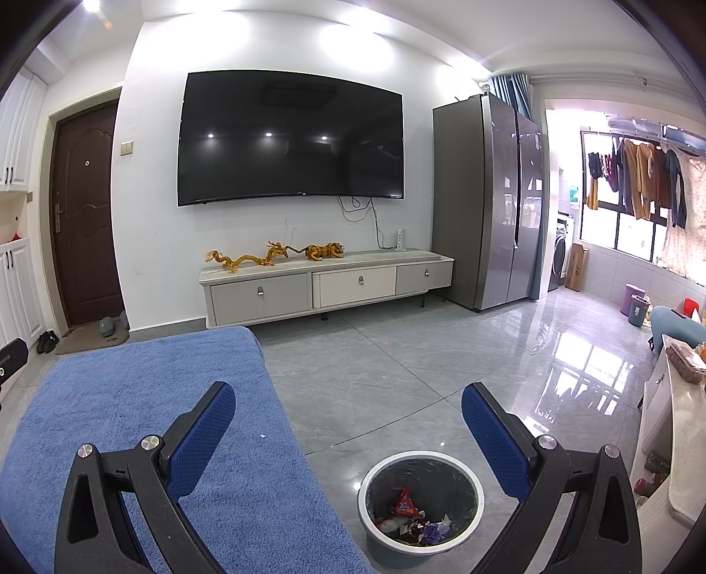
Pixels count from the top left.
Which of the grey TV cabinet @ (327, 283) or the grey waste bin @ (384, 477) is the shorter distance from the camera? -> Closer: the grey waste bin
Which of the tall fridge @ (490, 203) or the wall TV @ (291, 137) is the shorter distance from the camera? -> Closer: the wall TV
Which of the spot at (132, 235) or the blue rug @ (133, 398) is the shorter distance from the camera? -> Closer: the blue rug @ (133, 398)
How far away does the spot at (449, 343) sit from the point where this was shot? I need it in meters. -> Somewhere near 1.569 meters.
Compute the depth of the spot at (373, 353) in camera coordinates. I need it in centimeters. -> That's 145.4 centimeters.
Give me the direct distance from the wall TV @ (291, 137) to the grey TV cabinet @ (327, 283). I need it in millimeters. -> Estimated: 969 millimeters.
